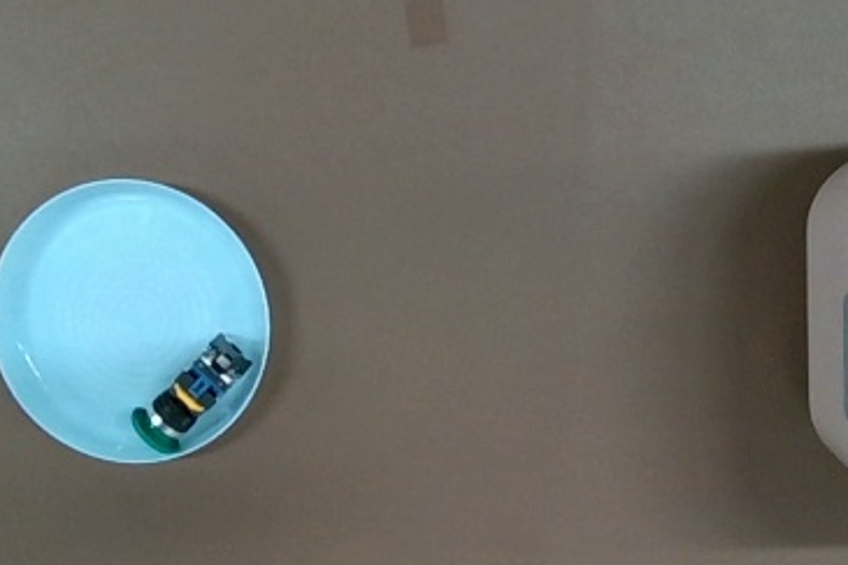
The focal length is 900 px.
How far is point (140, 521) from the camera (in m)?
0.619
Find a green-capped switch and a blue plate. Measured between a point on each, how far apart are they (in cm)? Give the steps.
Green-capped switch: pixel (191, 398), depth ≈ 56.2 cm
Blue plate: pixel (80, 312), depth ≈ 59.8 cm
Difference across the image ≈ 9.8 cm
Depth difference = 59.8 - 56.2 = 3.6 cm
Total distance = sqrt(difference across the image^2 + depth difference^2) = sqrt(9.8^2 + 3.6^2) = 10.4 cm
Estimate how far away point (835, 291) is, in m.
0.460
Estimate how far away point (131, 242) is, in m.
0.588
